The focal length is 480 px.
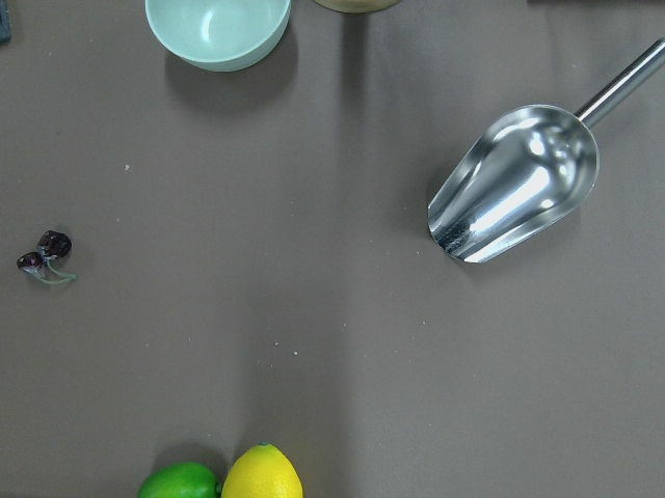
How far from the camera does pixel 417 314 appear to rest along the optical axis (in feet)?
1.417

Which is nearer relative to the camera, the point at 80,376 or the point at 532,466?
the point at 532,466

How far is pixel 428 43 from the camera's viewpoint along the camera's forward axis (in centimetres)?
46.5

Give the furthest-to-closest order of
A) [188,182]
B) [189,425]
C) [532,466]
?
[188,182] → [189,425] → [532,466]

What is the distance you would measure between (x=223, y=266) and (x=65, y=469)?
0.238 metres

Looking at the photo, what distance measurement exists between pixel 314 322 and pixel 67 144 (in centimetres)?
31.0

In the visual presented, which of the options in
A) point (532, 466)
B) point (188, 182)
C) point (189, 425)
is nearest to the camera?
point (532, 466)

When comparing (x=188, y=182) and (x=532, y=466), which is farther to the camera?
(x=188, y=182)

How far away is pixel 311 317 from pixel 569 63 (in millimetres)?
339

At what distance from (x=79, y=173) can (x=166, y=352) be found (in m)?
0.201

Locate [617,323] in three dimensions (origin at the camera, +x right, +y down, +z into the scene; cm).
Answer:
(24.5, 6.6, 41.5)

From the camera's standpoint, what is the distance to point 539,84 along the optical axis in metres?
0.449

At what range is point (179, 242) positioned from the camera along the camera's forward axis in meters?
0.462

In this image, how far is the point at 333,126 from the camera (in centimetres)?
46.3

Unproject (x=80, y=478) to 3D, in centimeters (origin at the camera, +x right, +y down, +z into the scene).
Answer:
(-23.4, 21.4, 44.2)

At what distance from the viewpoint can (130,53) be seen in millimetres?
494

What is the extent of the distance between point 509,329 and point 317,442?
197mm

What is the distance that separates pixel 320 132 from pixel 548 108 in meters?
0.202

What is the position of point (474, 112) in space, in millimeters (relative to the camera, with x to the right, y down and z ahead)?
(132, -127, 452)

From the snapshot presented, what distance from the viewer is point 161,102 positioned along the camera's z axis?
48.3cm

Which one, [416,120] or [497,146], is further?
[416,120]

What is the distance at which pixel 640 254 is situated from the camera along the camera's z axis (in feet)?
1.379

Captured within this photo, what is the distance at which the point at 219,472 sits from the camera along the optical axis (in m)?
0.431
